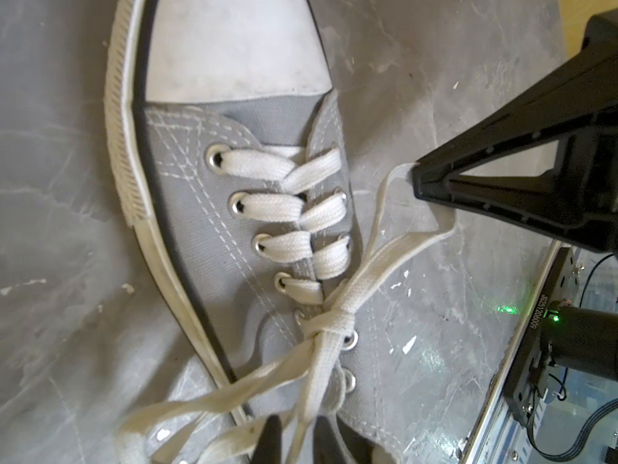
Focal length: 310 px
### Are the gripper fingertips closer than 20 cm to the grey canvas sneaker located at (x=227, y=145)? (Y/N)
Y.

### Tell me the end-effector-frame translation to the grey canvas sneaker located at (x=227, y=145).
Left by 2.1 cm / up by 7.2 cm / forward by 4.3 cm.

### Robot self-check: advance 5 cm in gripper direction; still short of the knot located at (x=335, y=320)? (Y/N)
N.

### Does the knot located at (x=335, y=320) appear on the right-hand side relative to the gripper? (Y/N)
Y.

